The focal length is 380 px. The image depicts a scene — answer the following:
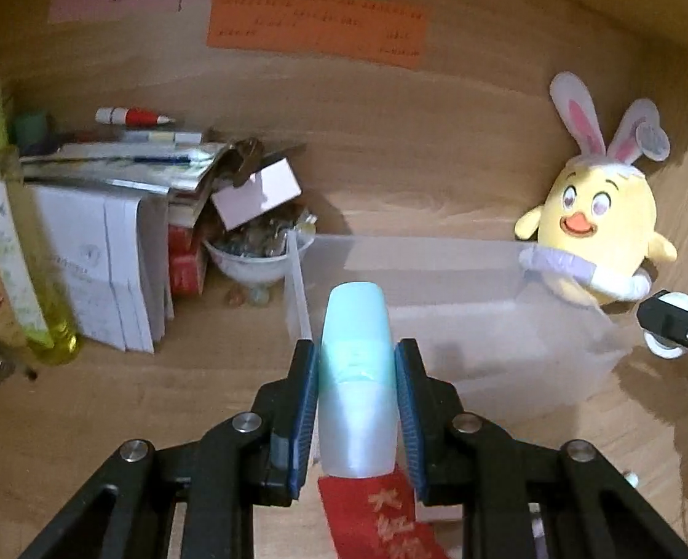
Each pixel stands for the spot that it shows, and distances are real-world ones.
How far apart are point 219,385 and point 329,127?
10.33 inches

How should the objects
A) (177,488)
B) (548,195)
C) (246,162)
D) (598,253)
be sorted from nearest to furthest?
(177,488)
(246,162)
(598,253)
(548,195)

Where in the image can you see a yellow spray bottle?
(13, 240)

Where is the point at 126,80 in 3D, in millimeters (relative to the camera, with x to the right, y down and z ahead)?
(-213, -187, 283)

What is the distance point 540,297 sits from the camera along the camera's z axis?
35.5 cm

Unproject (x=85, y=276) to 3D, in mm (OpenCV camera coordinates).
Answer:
(-187, 1, 228)

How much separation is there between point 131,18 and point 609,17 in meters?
0.531

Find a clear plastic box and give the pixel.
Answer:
(561, 350)

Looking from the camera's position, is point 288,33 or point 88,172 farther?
point 288,33

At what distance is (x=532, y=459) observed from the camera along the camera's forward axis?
0.218 feet

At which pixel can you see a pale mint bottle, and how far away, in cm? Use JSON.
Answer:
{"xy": [356, 387], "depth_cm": 10.8}

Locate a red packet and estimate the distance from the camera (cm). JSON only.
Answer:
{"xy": [390, 553], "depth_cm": 16.2}

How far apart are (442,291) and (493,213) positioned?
163 millimetres

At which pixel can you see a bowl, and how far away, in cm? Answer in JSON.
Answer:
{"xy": [260, 265], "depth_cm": 31.3}

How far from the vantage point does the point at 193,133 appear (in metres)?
0.291

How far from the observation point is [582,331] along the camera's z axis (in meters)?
0.295

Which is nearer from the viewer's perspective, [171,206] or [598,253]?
[171,206]

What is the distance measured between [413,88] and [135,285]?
1.033ft

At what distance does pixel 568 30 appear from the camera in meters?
0.314

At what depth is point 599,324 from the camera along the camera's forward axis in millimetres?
275

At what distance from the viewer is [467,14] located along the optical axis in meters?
0.301

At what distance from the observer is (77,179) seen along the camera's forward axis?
0.682 feet
